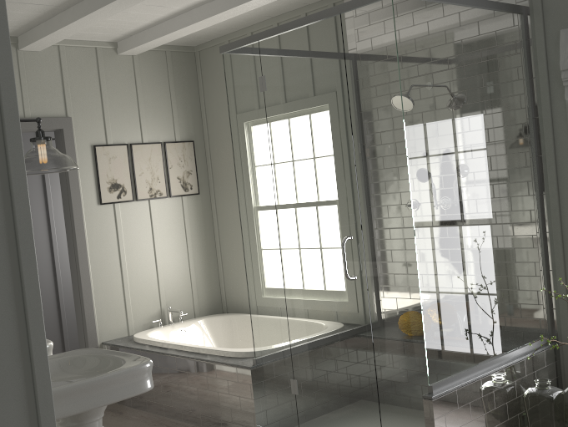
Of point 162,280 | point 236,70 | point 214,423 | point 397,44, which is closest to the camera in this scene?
point 397,44

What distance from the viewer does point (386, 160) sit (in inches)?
142

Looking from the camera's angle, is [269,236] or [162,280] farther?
[162,280]

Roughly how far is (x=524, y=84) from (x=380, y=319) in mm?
1628

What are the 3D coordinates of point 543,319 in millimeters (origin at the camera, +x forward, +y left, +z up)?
(4360, -1460, -603)

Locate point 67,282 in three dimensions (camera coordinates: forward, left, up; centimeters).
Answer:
(678, 204, -65)

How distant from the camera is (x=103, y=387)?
258 centimetres

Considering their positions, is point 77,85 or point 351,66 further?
point 77,85

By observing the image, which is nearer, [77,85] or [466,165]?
[466,165]

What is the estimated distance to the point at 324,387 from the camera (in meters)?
4.03

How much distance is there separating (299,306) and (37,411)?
2061 millimetres

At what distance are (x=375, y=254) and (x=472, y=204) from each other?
1.95 ft

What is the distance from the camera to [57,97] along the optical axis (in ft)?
17.7

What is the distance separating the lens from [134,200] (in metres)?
5.82

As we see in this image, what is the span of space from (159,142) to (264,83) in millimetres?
2103

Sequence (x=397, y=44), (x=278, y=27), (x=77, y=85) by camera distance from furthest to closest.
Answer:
1. (x=77, y=85)
2. (x=278, y=27)
3. (x=397, y=44)

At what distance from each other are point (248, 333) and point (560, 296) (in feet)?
8.49

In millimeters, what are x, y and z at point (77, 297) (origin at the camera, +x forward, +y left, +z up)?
(5452, 1559, -639)

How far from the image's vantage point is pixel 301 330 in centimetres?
411

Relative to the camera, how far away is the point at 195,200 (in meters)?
6.27

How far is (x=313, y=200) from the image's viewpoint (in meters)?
3.95

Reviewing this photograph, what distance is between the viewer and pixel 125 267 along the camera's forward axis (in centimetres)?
572

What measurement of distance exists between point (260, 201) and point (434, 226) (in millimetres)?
1045
